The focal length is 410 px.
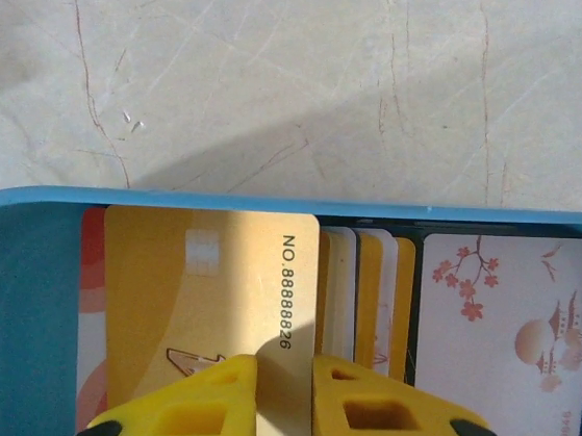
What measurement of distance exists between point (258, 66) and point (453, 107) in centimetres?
6.3

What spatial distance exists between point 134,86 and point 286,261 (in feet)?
0.220

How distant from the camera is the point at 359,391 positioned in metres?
0.073

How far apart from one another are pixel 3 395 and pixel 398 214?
104mm

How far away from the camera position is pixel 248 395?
0.071m

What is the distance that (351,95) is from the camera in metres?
0.123

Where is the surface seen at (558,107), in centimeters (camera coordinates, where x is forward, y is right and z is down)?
(13.9, 8.9, -3.7)

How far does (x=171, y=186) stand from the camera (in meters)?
0.114

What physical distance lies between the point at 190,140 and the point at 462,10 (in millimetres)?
94

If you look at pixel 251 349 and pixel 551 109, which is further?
pixel 551 109

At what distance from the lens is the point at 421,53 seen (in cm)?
12.7

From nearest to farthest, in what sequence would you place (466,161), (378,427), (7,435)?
(378,427) < (7,435) < (466,161)

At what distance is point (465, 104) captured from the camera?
13.2cm

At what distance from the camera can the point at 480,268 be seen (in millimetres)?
106

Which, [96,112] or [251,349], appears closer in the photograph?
[251,349]

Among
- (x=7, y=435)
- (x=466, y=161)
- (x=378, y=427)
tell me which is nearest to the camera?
(x=378, y=427)

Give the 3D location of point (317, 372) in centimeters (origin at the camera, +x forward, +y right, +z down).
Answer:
(8.1, 0.5, 3.1)

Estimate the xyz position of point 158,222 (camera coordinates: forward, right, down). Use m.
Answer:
(0.091, -0.030, 0.001)

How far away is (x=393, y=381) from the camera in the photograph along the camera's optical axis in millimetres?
77

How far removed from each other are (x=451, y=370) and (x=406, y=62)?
0.294 ft

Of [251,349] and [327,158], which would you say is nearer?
[251,349]

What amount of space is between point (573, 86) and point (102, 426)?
16.5 centimetres

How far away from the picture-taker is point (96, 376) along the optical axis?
0.324ft
